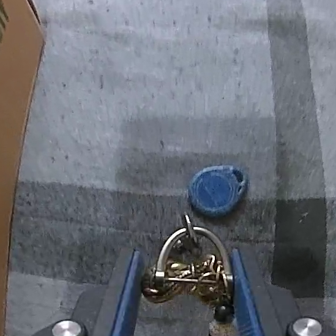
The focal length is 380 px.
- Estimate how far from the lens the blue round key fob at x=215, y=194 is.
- 202 millimetres
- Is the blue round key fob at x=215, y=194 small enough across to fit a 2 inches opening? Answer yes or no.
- yes
